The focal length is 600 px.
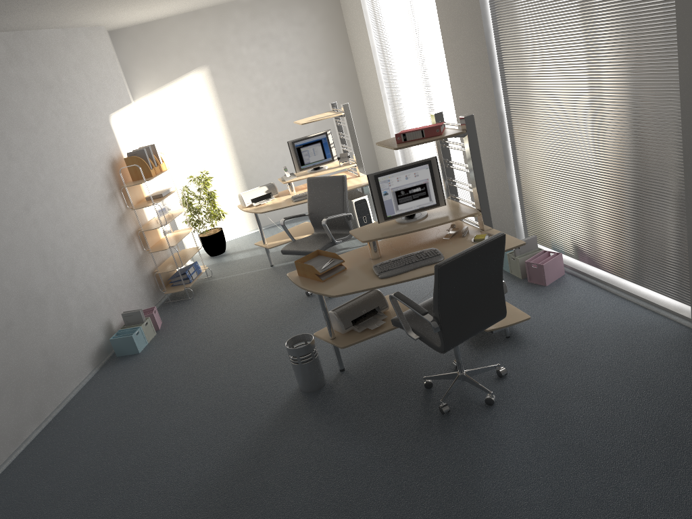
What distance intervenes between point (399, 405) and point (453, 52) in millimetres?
3466

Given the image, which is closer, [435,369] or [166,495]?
[166,495]

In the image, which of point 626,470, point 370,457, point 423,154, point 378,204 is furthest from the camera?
point 423,154

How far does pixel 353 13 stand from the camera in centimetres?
777

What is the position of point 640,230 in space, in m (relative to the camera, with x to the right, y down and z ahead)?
(2.04, -0.20, 4.14)

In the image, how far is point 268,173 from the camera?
844 cm

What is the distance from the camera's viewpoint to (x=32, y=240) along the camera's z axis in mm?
5049

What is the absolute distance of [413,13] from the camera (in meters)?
6.31

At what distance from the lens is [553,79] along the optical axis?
4496 mm

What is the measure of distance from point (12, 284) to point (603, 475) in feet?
14.4

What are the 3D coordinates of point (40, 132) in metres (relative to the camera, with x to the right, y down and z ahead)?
(-2.74, -1.13, 5.36)

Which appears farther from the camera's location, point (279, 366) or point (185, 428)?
point (279, 366)

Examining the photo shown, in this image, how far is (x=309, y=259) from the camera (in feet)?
14.6

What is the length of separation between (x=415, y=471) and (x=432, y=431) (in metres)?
0.33

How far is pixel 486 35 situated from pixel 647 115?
5.83 feet

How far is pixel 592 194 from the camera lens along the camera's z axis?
4.51 metres

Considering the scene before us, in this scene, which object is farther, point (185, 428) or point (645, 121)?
point (185, 428)

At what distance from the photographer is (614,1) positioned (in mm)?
3692

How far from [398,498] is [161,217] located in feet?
14.9

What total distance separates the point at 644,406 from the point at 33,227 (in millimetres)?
4771

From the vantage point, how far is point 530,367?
391cm

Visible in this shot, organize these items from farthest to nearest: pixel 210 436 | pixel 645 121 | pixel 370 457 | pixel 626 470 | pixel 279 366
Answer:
1. pixel 279 366
2. pixel 210 436
3. pixel 645 121
4. pixel 370 457
5. pixel 626 470

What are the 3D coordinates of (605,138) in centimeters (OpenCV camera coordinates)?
(181, -85, 418)
